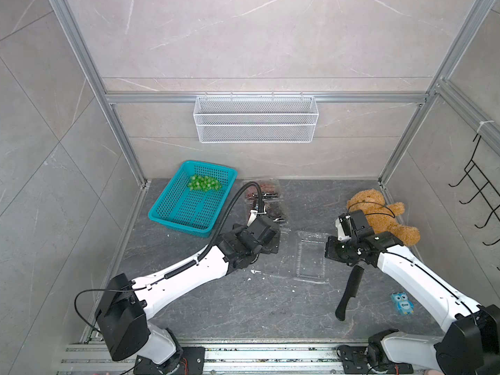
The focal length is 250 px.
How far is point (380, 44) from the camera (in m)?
0.819
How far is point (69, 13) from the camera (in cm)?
73.5
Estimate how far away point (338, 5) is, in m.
0.733
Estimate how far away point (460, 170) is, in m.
0.830
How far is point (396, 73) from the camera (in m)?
0.891
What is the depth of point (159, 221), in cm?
95.3
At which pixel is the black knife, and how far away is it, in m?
(340, 313), 0.838 m
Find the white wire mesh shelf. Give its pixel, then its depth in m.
(214, 123), 0.955 m
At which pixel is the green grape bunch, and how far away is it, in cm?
(202, 182), 115.5 cm
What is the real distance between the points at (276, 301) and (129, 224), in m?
0.719
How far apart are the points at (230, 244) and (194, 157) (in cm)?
70.4
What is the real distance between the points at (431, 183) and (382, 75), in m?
0.447
